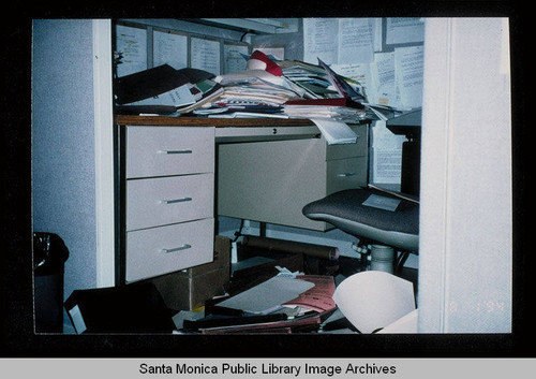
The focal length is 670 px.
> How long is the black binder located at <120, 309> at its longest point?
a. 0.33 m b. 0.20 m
a
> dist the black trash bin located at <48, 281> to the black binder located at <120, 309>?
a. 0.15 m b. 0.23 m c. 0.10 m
b
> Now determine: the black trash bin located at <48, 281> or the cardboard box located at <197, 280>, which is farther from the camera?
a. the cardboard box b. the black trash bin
a
